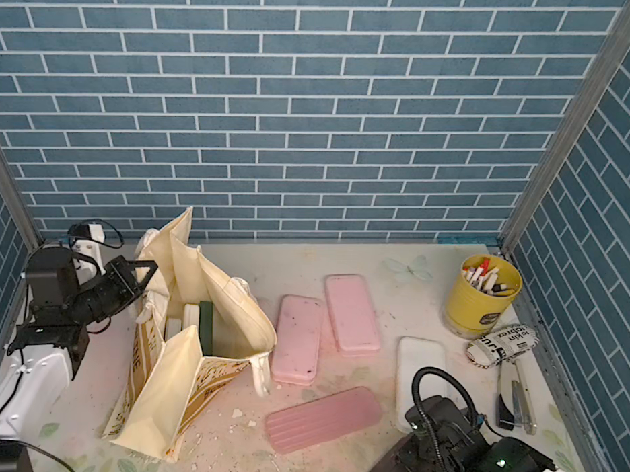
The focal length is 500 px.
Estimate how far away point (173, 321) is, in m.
0.969
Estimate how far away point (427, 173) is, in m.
1.116
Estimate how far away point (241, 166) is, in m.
1.102
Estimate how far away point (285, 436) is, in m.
0.903
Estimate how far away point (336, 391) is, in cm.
97.7
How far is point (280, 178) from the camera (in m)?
1.124
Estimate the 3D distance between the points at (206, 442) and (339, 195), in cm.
63.1
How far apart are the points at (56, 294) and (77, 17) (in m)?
0.523
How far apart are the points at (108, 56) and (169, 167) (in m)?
0.261
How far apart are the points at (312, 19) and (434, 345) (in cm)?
66.7
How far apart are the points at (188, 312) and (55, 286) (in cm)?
37.2
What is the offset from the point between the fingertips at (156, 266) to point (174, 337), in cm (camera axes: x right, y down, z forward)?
5.1, 10.7, -12.9
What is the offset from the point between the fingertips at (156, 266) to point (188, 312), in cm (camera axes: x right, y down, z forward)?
3.4, 8.5, 15.0
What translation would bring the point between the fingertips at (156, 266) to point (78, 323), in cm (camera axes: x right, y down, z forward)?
-7.4, 8.3, -16.4
